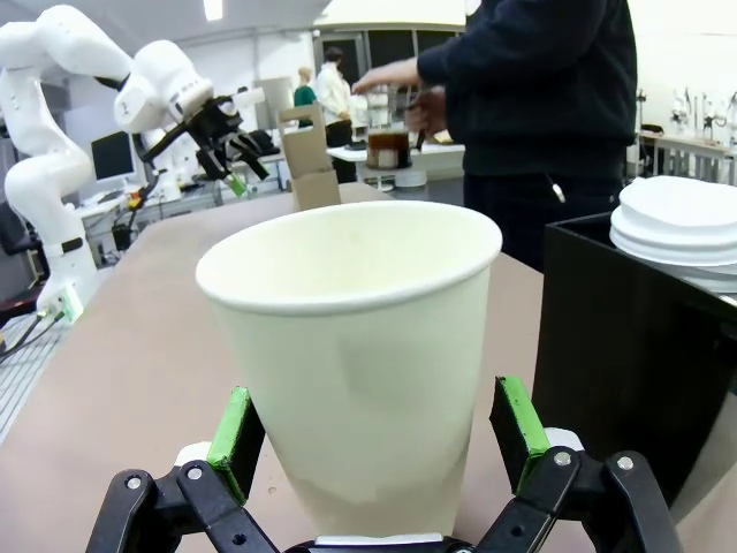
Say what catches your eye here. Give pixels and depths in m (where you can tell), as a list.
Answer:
- black box (622, 347): 0.154 m
- cup (358, 347)

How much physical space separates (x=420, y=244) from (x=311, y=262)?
3.8cm

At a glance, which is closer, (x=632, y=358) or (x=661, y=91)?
(x=632, y=358)

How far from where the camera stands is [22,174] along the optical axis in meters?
0.621

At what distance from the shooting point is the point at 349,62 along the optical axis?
5.610m

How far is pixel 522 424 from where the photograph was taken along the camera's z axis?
0.107m

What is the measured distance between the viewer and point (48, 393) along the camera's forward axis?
0.336 meters

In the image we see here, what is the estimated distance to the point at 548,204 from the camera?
1.846ft

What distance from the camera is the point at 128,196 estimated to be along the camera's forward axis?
2.318 m

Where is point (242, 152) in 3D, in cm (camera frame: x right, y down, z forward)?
(-23.0, -24.5, 72.1)

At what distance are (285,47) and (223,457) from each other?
634.2 cm

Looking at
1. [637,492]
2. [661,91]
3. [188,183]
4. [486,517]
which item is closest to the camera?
[637,492]

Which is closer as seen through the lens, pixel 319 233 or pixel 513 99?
pixel 319 233

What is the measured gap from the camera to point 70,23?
1.796ft

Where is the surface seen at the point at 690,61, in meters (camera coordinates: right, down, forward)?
(4.308, -3.016, 3.826)

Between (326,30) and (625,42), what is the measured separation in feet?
19.627

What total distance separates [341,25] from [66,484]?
643.4 centimetres

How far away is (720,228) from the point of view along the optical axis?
0.412 ft
